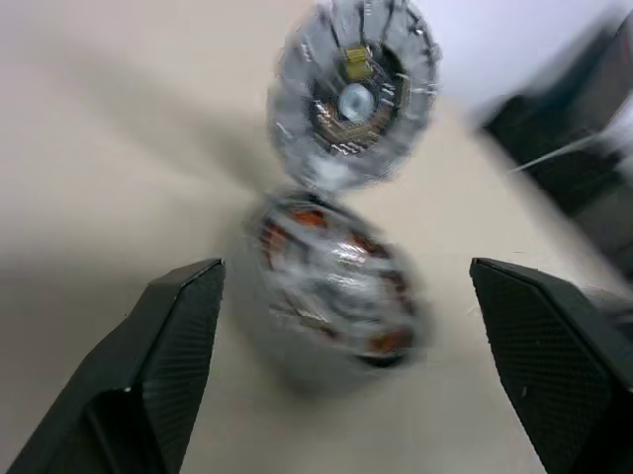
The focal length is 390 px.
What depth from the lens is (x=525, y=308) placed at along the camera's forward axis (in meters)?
0.08

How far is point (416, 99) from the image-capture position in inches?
7.71

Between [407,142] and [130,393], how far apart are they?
19.1 cm

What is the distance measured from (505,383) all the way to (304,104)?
0.442ft

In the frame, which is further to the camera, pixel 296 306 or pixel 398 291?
pixel 398 291

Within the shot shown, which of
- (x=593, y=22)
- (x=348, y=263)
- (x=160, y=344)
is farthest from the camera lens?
(x=593, y=22)

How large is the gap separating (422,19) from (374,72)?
0.03 m

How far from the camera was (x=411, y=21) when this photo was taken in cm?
16.6

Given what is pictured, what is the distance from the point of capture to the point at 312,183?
19.3 centimetres

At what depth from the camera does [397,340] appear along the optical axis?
0.559 ft

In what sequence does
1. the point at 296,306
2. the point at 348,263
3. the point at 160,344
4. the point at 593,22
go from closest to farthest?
the point at 160,344, the point at 296,306, the point at 348,263, the point at 593,22

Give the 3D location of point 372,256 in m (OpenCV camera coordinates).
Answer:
(0.029, 0.008, 0.199)

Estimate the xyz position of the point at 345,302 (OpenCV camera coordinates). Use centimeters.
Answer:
(1.3, 2.7, 16.9)

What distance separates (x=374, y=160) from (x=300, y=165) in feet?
0.14

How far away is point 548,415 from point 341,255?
123mm

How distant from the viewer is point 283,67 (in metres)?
0.16

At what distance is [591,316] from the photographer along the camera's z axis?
2.62 inches

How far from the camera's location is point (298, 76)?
163 mm

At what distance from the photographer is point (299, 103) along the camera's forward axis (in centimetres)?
17.0

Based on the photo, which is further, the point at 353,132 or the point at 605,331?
the point at 353,132

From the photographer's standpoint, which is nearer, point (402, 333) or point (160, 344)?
point (160, 344)

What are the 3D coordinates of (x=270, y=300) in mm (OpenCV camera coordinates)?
(-16, 22, 142)

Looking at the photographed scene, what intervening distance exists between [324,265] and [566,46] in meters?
0.95
